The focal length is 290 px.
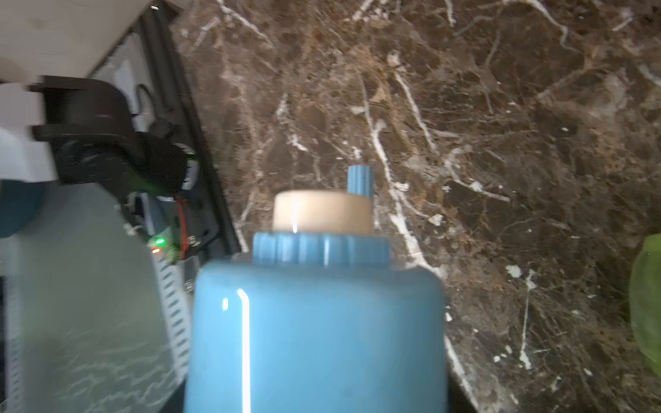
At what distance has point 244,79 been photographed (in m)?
0.358

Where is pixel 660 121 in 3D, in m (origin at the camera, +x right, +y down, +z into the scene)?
(0.220, -0.054, 0.205)

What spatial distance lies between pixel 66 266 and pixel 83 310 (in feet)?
0.282

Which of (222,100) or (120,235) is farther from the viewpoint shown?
(120,235)

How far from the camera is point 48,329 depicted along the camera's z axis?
0.439m

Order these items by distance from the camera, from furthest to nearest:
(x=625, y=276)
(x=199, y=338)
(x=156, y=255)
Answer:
(x=156, y=255), (x=625, y=276), (x=199, y=338)

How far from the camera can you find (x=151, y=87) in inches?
16.81

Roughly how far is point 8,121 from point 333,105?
0.269 metres

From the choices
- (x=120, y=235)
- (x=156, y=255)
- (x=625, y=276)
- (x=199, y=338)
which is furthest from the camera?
(x=120, y=235)

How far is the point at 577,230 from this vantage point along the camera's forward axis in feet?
0.701

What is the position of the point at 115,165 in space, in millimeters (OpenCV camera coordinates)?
(-198, -35, 259)

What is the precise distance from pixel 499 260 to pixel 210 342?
0.741 feet

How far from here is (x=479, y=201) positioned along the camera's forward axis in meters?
0.239

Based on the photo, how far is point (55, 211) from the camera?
1.581ft

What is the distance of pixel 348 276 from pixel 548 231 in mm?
219

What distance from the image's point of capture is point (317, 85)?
0.314 metres

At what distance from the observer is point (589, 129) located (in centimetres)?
21.9

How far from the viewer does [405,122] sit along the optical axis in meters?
0.271

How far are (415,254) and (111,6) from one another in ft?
1.893

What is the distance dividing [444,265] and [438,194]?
0.179 feet

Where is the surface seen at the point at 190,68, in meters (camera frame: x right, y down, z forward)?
(-0.200, -0.183, 0.403)

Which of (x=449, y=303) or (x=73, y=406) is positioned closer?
(x=449, y=303)
